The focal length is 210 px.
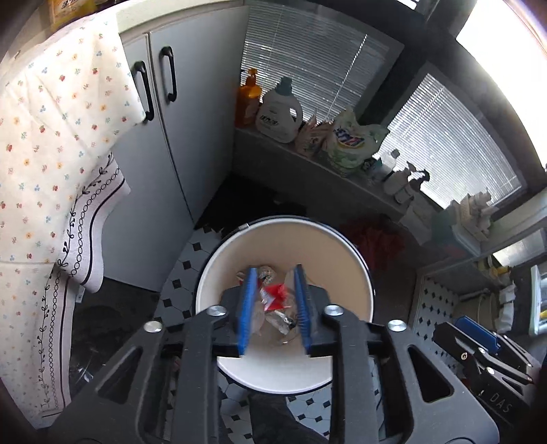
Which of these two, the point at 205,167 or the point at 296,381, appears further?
the point at 205,167

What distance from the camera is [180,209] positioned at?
0.643 m

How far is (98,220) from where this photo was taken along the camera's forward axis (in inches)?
10.33

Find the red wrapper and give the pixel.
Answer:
[273,295]

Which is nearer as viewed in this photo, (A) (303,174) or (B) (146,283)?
(B) (146,283)

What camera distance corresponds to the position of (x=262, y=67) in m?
0.601

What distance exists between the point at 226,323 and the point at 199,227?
3.033 feet

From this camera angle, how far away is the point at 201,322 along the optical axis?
0.222 feet

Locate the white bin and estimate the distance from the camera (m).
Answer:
(342, 252), 0.291 m

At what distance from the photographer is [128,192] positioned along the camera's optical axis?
31.8 centimetres

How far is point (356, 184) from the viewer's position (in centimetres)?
75.5

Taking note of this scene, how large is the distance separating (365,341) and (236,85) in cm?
69.1

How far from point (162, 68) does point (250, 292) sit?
1.227 feet

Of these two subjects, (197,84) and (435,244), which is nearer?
(197,84)

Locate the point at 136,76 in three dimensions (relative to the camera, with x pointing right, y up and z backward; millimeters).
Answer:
(-205, 215, -211)

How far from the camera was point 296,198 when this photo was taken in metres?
0.999

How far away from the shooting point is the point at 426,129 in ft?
1.789

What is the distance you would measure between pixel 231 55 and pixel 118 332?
0.870 m

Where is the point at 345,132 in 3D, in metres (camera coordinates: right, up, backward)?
(0.238, 0.284, -0.621)
